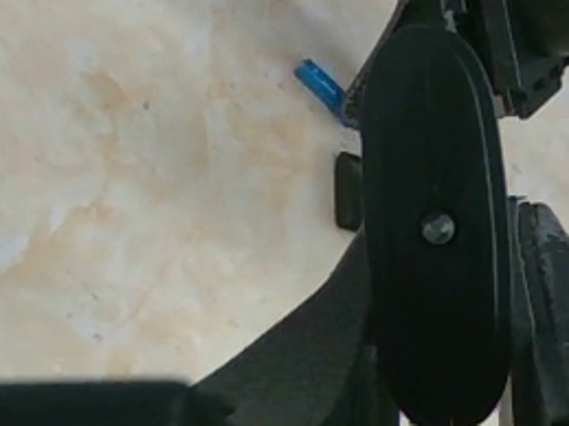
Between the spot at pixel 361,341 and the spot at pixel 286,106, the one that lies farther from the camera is the spot at pixel 286,106.
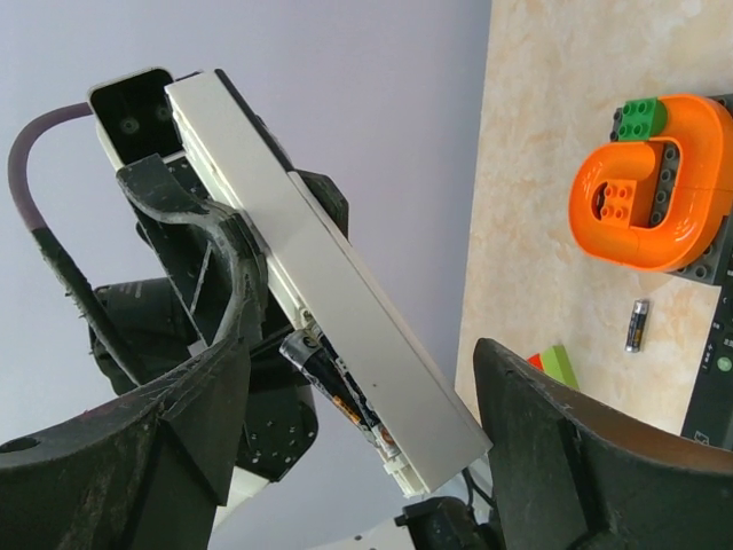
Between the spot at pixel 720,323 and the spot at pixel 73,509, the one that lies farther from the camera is the spot at pixel 720,323.
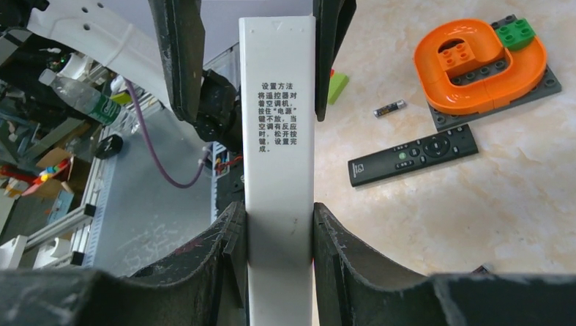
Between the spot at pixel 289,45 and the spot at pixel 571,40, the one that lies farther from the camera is the spot at pixel 571,40.
